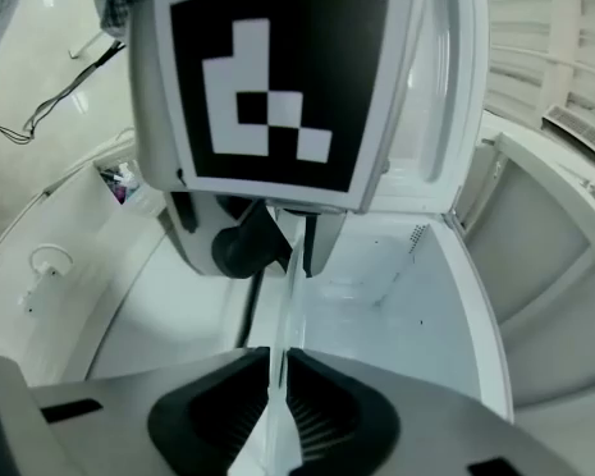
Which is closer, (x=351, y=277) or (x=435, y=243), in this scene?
(x=435, y=243)

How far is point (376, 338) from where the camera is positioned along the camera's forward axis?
0.361 meters

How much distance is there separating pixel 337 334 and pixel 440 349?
0.231 m

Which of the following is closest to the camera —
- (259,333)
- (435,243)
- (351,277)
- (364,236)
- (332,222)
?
(332,222)

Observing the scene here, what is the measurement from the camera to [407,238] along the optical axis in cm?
26.0

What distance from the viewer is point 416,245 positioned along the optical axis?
0.862 ft

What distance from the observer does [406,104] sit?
164 mm

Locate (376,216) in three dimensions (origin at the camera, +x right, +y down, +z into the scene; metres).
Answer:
(0.103, -0.028, 0.245)

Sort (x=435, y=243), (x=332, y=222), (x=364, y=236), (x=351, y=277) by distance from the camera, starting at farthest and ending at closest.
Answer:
(x=351, y=277) → (x=364, y=236) → (x=435, y=243) → (x=332, y=222)

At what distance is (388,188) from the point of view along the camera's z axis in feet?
0.733

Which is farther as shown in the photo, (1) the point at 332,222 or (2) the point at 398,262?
(2) the point at 398,262

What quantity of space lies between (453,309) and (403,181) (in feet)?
0.495

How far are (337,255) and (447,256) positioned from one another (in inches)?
6.45

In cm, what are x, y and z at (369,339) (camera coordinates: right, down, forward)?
(15.1, 20.6, 36.2)

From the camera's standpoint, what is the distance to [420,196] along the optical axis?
0.723ft

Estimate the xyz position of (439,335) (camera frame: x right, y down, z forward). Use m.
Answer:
(0.167, 0.109, 0.185)

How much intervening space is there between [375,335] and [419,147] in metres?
0.348

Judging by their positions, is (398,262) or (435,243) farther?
(398,262)

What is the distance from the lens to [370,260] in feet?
1.043

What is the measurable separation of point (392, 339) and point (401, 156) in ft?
1.004

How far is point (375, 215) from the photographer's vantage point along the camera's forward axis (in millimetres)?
245

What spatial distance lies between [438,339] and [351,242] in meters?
0.173

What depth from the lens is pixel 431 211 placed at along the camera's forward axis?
0.752ft
